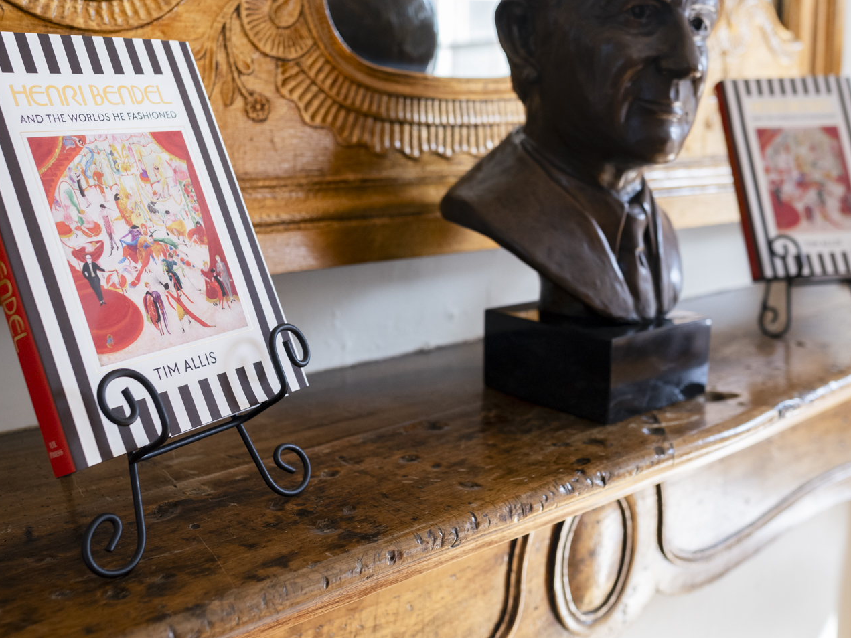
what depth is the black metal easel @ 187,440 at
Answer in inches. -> The image puts the black metal easel @ 187,440 at a depth of 23.2 inches.
